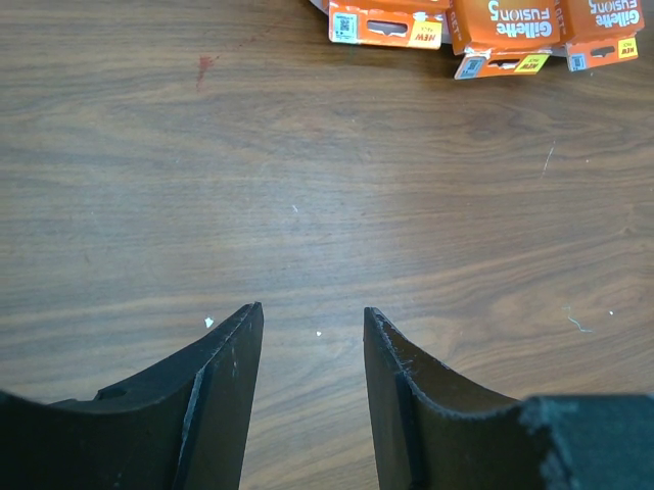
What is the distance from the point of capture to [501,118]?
15.56 inches

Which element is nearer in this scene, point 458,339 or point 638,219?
point 458,339

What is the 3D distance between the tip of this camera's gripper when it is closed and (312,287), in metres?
0.178

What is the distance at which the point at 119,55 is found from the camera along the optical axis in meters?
0.275

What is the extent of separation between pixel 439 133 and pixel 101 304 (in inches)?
12.30

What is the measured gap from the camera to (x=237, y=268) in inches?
11.99

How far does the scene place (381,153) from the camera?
1.141 ft

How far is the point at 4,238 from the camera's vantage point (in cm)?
25.3

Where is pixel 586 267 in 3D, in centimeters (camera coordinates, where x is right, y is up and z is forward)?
(28.0, -2.2, 43.8)

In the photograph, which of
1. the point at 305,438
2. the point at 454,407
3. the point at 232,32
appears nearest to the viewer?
the point at 454,407

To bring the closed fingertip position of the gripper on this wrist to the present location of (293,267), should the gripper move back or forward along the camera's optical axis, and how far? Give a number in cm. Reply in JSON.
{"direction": "forward", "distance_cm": 17.2}

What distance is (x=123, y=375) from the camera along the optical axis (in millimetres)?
277

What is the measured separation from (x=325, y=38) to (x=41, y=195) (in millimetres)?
243

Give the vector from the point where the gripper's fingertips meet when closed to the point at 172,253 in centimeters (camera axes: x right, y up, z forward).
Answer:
(-10.9, 2.1, 14.0)

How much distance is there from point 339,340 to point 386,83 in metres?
0.227

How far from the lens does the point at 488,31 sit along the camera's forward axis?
0.323 m

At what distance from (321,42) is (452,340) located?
0.947 feet

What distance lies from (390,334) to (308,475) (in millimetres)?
271

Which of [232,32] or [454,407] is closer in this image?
[454,407]

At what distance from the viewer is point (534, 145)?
41.1 cm

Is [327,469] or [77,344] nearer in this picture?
[77,344]

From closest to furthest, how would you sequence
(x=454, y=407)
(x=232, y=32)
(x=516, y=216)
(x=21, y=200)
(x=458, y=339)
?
1. (x=454, y=407)
2. (x=21, y=200)
3. (x=232, y=32)
4. (x=458, y=339)
5. (x=516, y=216)

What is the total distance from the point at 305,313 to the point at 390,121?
18.3 centimetres

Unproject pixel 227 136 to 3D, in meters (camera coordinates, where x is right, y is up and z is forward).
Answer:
(-0.081, 0.085, 0.302)

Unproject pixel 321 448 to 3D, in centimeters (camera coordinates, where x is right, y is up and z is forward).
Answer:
(-1.0, -16.6, 32.8)

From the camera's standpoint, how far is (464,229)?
1.244 feet

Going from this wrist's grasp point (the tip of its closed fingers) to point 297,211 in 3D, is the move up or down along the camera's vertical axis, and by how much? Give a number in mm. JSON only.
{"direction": "up", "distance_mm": 54}
